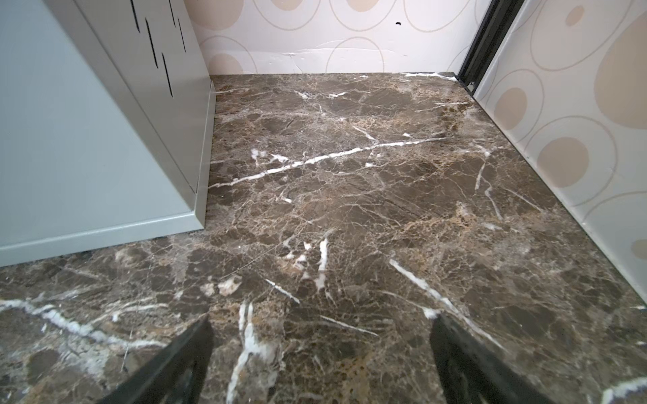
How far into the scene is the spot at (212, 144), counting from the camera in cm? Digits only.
25.5
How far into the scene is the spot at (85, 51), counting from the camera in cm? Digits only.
9.7
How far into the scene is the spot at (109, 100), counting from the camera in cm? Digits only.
10.8
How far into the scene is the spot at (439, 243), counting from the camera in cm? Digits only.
19.0
